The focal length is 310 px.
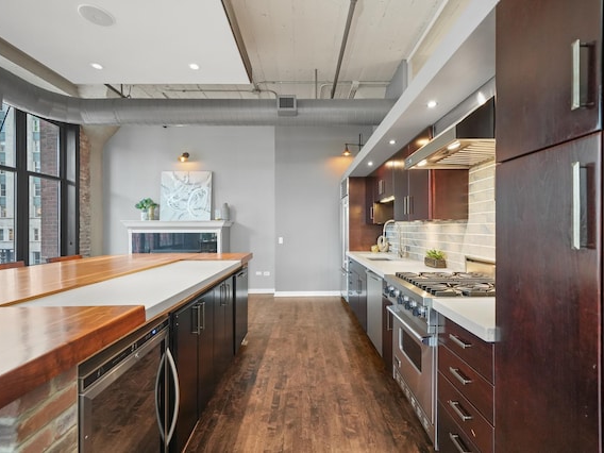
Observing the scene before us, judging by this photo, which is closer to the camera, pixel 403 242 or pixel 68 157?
pixel 403 242

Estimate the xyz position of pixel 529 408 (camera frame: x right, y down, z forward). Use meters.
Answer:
(0.72, 0.58, 0.98)

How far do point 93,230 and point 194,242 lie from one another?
80.9 inches

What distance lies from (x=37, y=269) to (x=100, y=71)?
8.39 ft

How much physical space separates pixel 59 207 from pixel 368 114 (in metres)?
5.74

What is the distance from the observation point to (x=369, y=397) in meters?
2.43

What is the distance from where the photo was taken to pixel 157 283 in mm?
1829

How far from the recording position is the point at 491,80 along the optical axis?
1.79 m

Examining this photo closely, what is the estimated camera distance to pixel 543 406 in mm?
916

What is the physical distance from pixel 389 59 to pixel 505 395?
13.6ft

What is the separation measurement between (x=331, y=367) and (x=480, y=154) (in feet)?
7.28

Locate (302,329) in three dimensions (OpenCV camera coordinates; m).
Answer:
(0.01, 1.34, 4.09)

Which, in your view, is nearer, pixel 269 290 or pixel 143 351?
pixel 143 351

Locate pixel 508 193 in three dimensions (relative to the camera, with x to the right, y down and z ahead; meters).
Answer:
(0.73, -0.12, 1.09)

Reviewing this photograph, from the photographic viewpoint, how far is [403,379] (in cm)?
225

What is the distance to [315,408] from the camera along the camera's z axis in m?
2.28

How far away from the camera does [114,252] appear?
666cm

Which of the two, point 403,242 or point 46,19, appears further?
point 403,242

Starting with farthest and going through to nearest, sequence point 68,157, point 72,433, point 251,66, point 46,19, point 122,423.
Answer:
point 68,157 → point 251,66 → point 46,19 → point 122,423 → point 72,433

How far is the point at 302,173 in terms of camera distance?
20.3 ft

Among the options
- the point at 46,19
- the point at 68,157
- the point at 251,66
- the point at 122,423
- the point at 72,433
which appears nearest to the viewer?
the point at 72,433

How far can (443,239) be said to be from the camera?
9.90ft

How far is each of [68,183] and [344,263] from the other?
17.5ft
